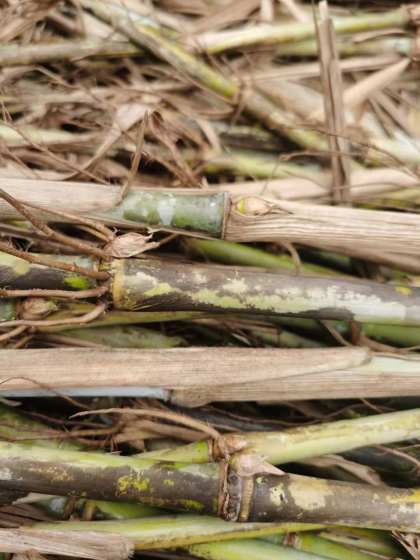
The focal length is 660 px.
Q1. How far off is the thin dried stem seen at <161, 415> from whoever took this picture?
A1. 38 centimetres

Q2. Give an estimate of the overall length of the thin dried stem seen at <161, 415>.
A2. 8 centimetres

